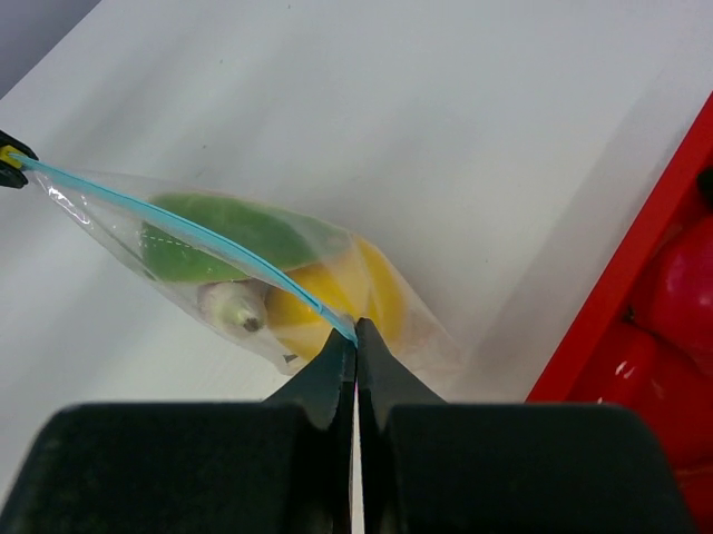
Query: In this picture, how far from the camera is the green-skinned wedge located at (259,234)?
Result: It's about 18.6 centimetres away.
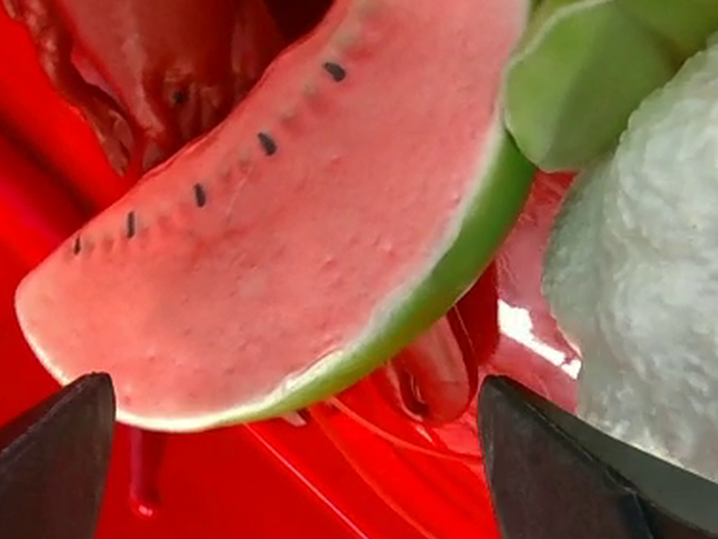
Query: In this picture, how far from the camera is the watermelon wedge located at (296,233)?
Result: It's about 14.7 centimetres away.
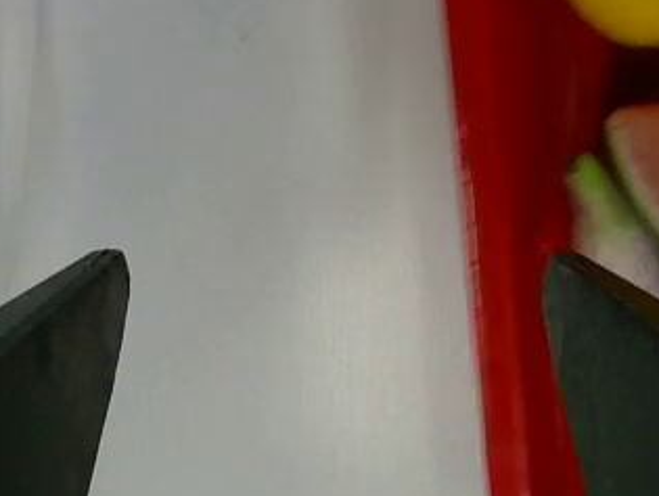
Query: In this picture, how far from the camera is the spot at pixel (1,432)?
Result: It's about 9.9 centimetres away.
